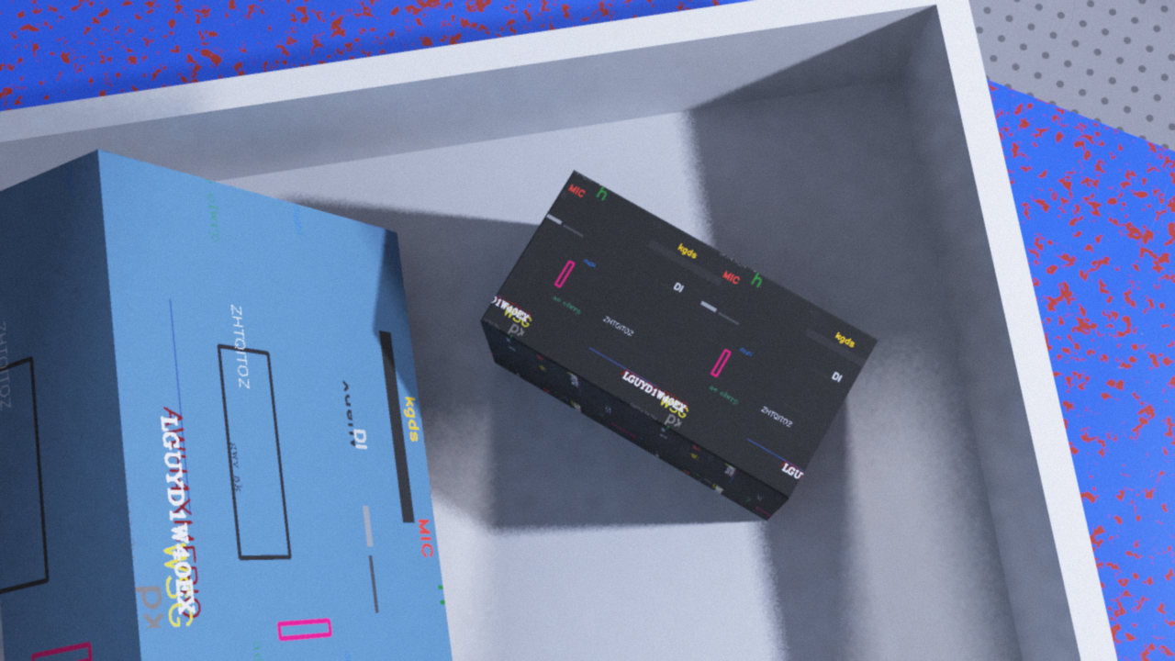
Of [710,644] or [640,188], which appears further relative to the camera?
[640,188]

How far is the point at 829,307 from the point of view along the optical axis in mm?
605

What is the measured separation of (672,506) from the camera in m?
0.588

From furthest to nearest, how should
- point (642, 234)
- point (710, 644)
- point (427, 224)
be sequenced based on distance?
point (427, 224), point (710, 644), point (642, 234)

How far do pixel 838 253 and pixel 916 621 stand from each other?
0.482 ft

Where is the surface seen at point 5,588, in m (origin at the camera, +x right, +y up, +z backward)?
(-0.175, -0.078, -0.457)

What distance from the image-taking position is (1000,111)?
0.625 meters

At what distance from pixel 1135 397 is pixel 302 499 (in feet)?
1.068

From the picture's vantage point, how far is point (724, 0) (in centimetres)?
63.8

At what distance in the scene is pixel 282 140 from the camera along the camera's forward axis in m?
0.587

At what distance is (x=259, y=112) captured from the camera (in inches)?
21.96

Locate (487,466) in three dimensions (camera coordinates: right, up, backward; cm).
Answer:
(-3.9, -5.3, -59.2)

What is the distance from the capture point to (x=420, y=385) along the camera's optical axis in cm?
60.0

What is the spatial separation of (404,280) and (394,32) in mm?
108

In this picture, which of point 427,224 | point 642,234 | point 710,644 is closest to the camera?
point 642,234

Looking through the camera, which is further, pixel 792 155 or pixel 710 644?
pixel 792 155

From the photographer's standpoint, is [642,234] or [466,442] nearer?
[642,234]

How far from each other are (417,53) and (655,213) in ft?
0.396

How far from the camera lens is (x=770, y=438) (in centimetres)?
51.9

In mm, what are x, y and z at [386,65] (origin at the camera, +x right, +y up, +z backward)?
(-73, 96, -553)

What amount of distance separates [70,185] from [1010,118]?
0.371m

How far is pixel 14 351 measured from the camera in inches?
18.43

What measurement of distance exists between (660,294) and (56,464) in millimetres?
206
